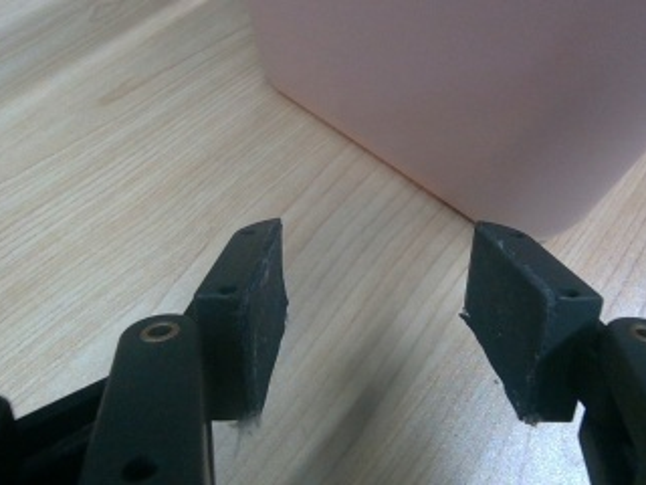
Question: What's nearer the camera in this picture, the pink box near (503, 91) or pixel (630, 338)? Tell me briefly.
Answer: Going with pixel (630, 338).

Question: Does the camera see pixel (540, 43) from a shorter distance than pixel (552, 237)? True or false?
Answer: True.

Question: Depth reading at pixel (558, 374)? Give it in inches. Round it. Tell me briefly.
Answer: Approximately 3 inches.

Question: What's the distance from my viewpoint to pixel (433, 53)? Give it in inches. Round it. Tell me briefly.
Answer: Depth: 5 inches.

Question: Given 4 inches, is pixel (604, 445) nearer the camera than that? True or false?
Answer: True.

